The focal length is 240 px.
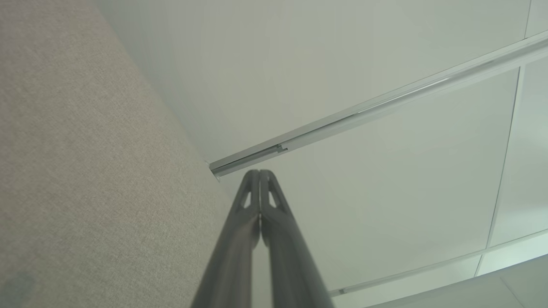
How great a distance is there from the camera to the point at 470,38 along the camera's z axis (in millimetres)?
650

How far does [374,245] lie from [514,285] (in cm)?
65.1

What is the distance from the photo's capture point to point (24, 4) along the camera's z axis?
186mm

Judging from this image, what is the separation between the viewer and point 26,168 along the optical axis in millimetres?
142

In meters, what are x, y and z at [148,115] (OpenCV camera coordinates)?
(-0.169, -0.052, 0.311)

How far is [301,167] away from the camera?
843mm

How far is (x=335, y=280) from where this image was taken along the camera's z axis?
1231 mm

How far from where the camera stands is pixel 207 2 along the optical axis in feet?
1.741

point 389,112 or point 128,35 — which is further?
point 389,112

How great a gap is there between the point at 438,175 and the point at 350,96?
1.579 feet

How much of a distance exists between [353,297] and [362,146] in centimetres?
95.1

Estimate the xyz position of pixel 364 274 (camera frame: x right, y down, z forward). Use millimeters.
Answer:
(461, 624, 1221)

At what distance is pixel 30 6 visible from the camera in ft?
0.628

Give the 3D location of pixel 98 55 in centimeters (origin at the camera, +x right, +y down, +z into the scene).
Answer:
(-20.0, -11.3, 25.9)

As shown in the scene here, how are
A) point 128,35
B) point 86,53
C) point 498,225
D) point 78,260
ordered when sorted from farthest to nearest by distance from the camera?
point 498,225 > point 128,35 > point 86,53 > point 78,260

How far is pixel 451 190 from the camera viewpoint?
0.928 metres

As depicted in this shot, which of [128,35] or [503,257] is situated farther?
[503,257]

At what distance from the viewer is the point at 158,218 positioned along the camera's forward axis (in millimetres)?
245

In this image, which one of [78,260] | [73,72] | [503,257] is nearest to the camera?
[78,260]

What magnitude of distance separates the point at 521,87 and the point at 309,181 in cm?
70.6

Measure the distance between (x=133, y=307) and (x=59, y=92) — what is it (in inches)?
7.44

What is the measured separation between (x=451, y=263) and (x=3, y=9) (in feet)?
5.396
